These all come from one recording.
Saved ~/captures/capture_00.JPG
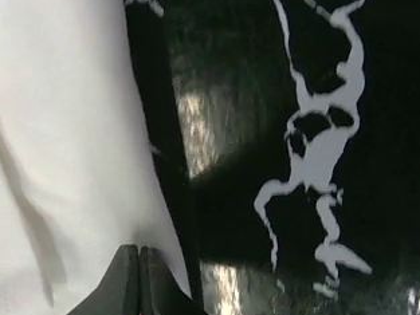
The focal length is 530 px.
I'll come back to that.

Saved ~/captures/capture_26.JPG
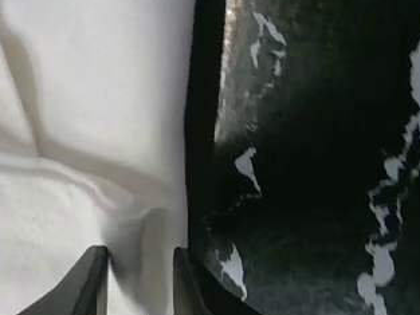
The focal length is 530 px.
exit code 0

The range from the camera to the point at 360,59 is 4.6 inches.
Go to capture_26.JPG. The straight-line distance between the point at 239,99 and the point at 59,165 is 2.1 inches.
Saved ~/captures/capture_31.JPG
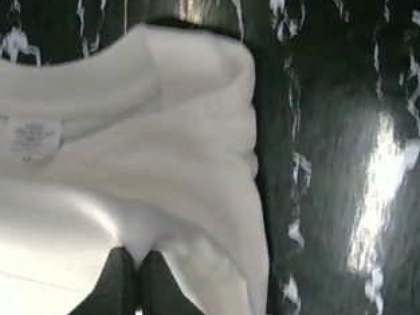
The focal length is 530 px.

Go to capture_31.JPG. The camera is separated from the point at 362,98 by 8.7 inches.
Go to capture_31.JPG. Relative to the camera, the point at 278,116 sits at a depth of 9.2 inches.
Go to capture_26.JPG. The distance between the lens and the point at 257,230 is 5.7 inches.
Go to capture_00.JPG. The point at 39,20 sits 4.9 inches from the camera.
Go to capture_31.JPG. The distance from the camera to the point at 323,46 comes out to 8.6 inches.
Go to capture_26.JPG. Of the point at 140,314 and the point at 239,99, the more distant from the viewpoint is the point at 140,314.
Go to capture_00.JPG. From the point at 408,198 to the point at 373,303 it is 1.2 inches.
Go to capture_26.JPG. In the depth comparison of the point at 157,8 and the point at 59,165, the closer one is the point at 157,8.
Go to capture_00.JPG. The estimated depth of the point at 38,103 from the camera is 5.1 inches.
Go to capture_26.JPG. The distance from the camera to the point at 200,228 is 6.1 inches.
